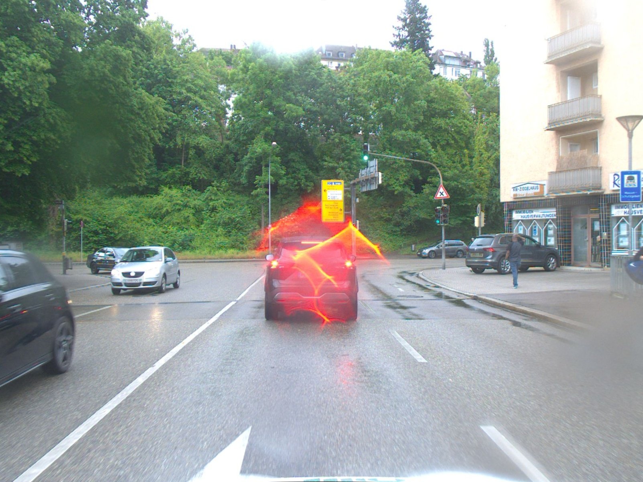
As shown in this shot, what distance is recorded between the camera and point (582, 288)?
720 inches

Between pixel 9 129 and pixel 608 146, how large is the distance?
75.3 ft

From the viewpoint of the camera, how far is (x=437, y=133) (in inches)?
2707

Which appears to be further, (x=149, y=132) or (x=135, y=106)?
(x=149, y=132)

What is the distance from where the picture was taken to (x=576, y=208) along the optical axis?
1176 inches

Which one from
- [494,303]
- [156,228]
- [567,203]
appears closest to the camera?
[494,303]

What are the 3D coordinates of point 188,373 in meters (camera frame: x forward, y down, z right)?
(7.55, 1.47, -1.54)

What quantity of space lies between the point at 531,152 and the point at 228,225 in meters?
35.7

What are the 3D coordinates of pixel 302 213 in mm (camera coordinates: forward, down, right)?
(63376, -2556, -1866)

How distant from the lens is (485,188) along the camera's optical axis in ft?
206

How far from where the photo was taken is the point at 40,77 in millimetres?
20792

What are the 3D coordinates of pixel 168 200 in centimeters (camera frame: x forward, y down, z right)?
(6223, -371, -1469)

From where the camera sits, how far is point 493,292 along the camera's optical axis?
18.7 meters

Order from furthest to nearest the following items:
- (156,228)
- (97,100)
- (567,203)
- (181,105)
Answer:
1. (181,105)
2. (156,228)
3. (567,203)
4. (97,100)

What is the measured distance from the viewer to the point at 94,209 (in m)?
58.3

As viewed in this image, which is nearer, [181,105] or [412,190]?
[412,190]

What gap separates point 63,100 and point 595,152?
23521 millimetres

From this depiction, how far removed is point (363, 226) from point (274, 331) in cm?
5270

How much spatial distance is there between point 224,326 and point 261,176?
159 ft

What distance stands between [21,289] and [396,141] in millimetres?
61820

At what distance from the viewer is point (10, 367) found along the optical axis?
604 cm

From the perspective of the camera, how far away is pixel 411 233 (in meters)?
65.8

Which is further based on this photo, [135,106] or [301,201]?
[301,201]
